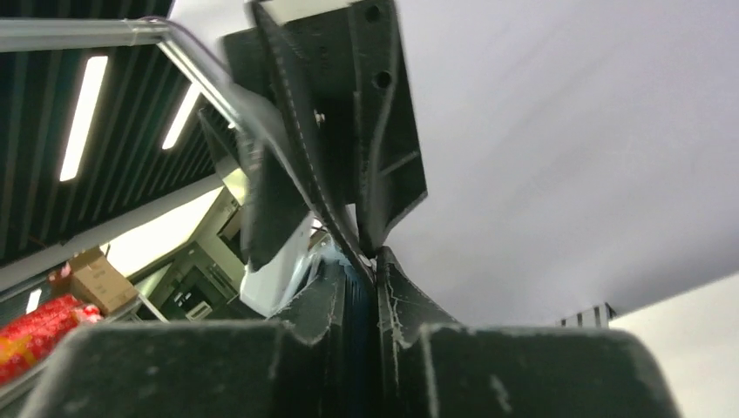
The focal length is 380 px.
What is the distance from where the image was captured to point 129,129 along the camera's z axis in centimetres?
298.9

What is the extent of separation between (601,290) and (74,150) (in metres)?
3.296

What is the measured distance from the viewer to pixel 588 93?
49.6cm

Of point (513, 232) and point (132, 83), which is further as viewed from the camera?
point (132, 83)

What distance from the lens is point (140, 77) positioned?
8.759 feet

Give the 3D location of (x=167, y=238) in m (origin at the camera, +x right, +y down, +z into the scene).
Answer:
(-2.451, 0.341, 4.600)

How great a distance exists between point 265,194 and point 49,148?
10.447 feet

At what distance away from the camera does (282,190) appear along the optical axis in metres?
0.171

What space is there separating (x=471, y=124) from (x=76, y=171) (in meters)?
3.320

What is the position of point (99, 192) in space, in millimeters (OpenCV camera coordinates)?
(-2372, -155, 3310)

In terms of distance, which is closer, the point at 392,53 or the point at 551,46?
the point at 392,53

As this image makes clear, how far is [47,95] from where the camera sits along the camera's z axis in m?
2.201

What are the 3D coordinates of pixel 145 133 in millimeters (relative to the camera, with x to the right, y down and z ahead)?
(-1900, -656, 3196)

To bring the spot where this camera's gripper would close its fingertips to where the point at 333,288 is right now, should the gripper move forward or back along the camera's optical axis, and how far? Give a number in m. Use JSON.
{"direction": "back", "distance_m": 0.051}

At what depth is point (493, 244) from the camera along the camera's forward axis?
2.130 feet

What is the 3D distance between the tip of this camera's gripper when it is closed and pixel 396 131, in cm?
6.8

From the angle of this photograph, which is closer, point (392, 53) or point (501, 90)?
point (392, 53)

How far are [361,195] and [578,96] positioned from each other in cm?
48.1

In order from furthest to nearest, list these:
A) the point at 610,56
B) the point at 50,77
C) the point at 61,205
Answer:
the point at 61,205 > the point at 50,77 > the point at 610,56

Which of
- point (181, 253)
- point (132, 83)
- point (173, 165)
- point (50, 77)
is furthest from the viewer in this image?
point (181, 253)

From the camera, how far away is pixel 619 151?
0.510m

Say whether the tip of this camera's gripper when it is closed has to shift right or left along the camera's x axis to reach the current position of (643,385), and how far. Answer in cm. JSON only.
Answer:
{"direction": "right", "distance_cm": 2.5}

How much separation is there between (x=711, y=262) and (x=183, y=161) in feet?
14.261

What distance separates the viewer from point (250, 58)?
0.595 feet

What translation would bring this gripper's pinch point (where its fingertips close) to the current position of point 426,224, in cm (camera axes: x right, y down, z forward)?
(10.9, 0.9, 53.9)

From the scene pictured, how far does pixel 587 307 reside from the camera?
0.624 m

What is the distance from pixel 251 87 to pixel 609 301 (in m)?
0.650
